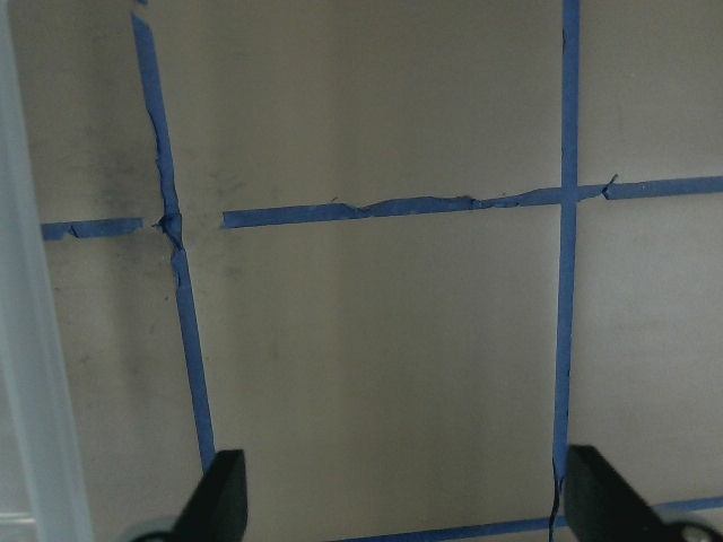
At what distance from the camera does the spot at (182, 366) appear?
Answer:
33.0 centimeters
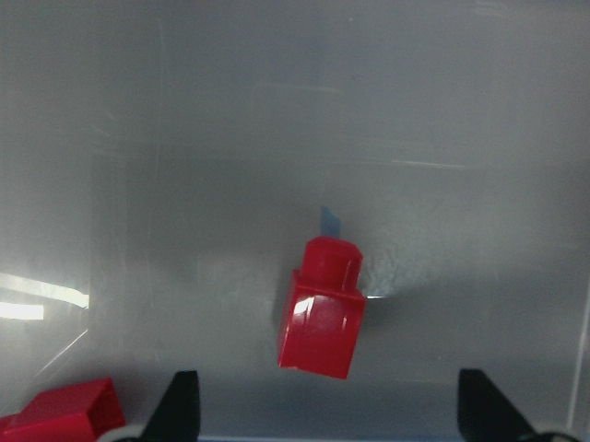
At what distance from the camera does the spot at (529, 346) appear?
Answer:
22.7 centimeters
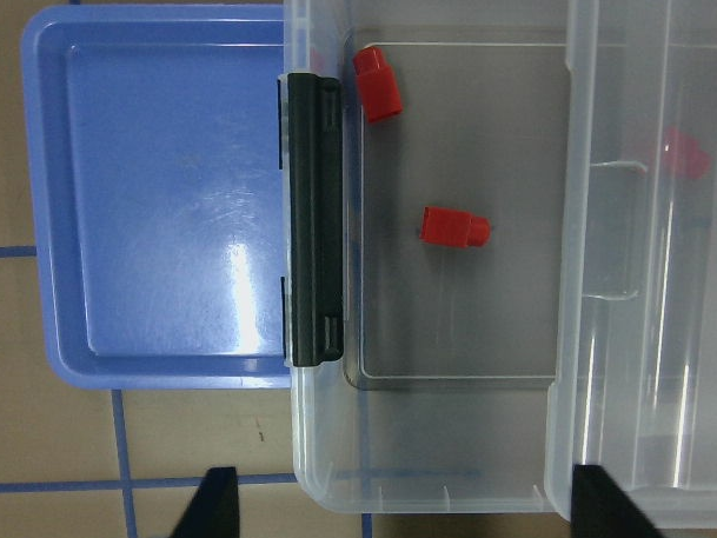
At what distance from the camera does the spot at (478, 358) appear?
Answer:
51.8 centimeters
